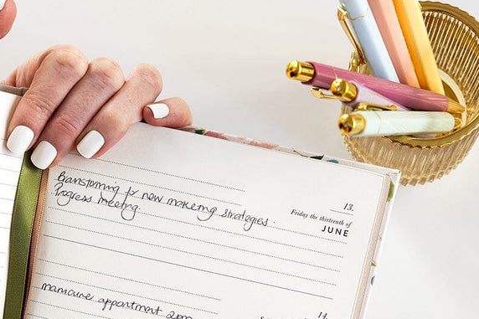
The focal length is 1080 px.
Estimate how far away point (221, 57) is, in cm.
57.0
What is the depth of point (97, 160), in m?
0.484
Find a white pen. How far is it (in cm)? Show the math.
Pixel: (395, 123)
Endpoints: (337, 125), (455, 122)
Size in pixels = √((455 − 337)² + (125 − 122)²) = 118 px
Actual size ≈ 5.2 cm
Depth = focal length × actual size / size in pixels = 1080 × 5.2 / 118 = 47.6 cm
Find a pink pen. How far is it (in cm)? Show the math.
Pixel: (375, 84)
Endpoints: (288, 65), (464, 109)
Size in pixels = √((464 − 288)² + (109 − 65)²) = 181 px
Actual size ≈ 8.3 cm
Depth = focal length × actual size / size in pixels = 1080 × 8.3 / 181 = 49.5 cm
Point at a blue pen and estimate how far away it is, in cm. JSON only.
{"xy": [363, 25], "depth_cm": 47.7}
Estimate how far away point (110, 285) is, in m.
0.485
